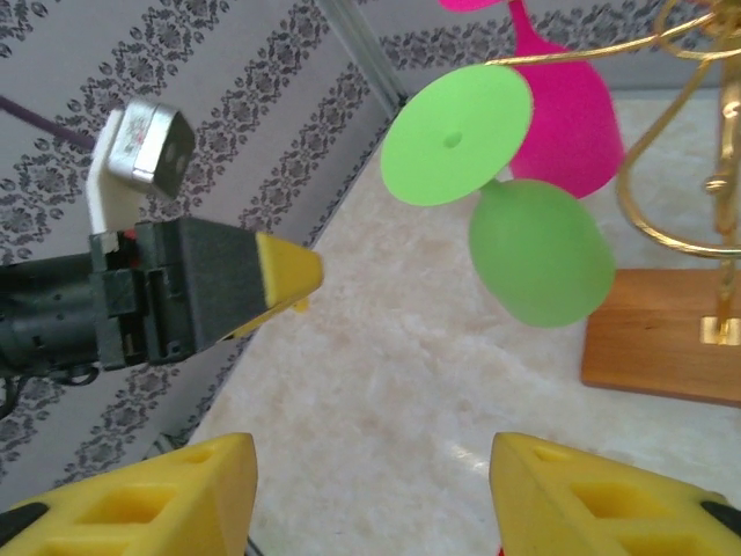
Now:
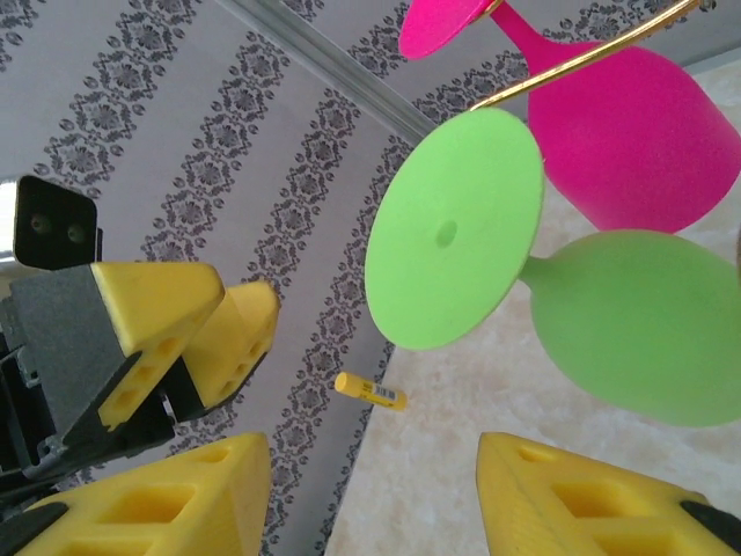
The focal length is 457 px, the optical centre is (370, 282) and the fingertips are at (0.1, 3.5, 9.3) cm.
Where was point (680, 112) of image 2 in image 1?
[601, 116]
